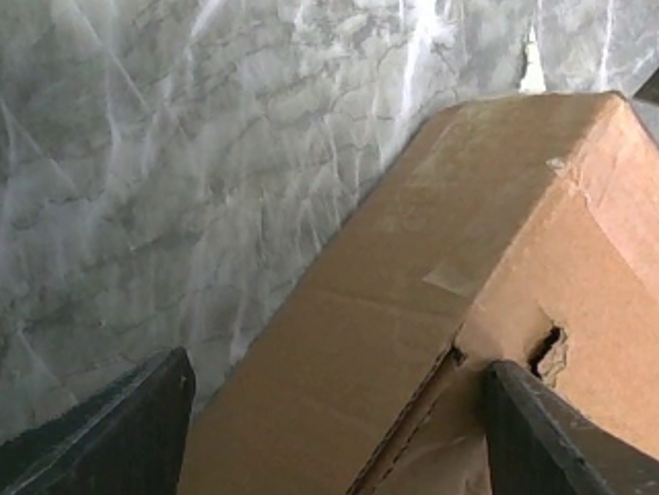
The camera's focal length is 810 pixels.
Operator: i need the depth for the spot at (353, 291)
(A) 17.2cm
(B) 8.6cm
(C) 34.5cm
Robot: A
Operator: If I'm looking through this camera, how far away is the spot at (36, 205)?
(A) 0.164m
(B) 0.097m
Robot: A
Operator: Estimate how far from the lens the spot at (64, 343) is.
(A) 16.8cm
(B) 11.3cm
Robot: A
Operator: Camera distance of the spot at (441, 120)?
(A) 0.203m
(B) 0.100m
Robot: A
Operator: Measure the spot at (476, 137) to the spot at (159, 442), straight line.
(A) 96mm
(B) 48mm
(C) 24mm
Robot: A
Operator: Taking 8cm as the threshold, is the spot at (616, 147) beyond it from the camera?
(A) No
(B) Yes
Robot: B
